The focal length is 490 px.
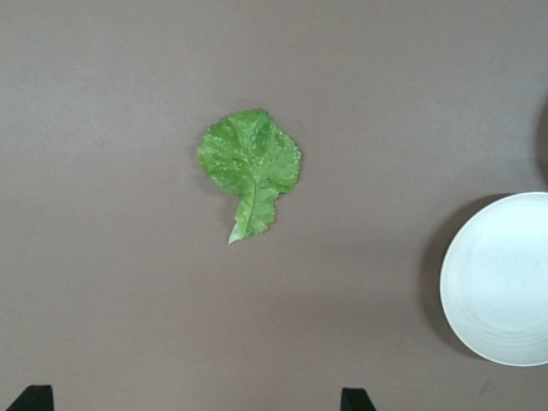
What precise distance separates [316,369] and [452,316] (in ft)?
0.62

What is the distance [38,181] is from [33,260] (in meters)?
0.11

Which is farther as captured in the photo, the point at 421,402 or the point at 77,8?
the point at 421,402

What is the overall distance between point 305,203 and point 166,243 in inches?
7.45

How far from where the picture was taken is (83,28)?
1.969 ft

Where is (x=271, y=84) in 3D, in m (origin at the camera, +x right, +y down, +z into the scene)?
(-0.004, -0.152, 0.624)

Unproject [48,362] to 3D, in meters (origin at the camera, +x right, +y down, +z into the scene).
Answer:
(-0.309, 0.216, 0.628)

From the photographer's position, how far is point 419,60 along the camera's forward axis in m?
0.64

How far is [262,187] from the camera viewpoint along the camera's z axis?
0.62m

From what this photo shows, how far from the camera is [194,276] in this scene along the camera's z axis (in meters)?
0.64

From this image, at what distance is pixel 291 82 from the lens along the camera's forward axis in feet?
2.05

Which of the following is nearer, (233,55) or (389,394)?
(233,55)

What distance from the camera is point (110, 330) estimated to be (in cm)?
63.2

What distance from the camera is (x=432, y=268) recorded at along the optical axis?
25.89 inches

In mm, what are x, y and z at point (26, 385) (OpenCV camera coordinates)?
(-341, 249, 628)

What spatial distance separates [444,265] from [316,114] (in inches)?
9.78

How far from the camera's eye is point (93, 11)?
600mm

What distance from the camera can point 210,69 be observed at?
617 mm

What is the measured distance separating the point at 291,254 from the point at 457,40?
33.8cm

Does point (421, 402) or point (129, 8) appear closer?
point (129, 8)

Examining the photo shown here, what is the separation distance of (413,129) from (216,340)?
1.232 feet
